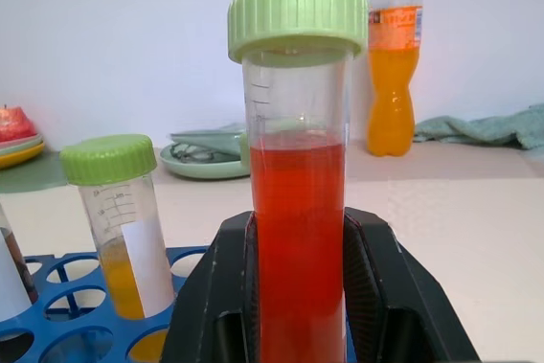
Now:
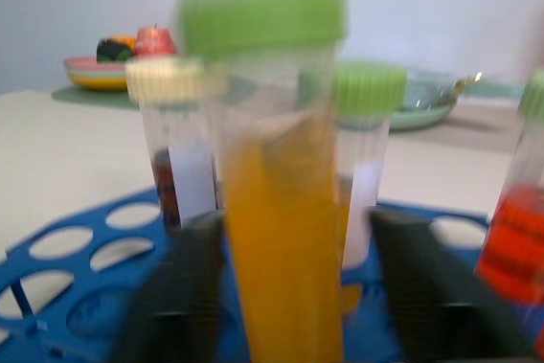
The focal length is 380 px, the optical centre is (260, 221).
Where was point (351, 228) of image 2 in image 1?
[140, 281]
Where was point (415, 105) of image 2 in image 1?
hidden
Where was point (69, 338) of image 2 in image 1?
out of view
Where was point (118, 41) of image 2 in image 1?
out of view
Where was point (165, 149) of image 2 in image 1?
out of view
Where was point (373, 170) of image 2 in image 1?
[141, 228]
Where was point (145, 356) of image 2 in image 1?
on the gripper
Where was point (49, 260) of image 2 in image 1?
out of view
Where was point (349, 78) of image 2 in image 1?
[85, 158]
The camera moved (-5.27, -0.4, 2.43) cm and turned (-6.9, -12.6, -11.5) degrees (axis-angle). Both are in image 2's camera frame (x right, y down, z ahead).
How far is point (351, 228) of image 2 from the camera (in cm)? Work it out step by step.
Match in image 1: (140, 281)
Lens distortion: small
Corrected for the turn = (140, 281) rotated by (6.9, 12.6, 11.5) degrees = (223, 218)
Shift in x = 223 - 351 = -128 px
Pixels from centre = 223 - 260 = -37 px
Depth = (focal length * move right - pixels from centre * move ahead) / shift = (380 * (-5.27) - (-37) * 2.43) / (-128) = (-2002.6 - (-89.91)) / (-128) = -1912.69 / (-128) = 14.9 cm
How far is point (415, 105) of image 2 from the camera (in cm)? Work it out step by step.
Match in image 1: hidden, so can't triangulate
Depth: about 40.8 cm
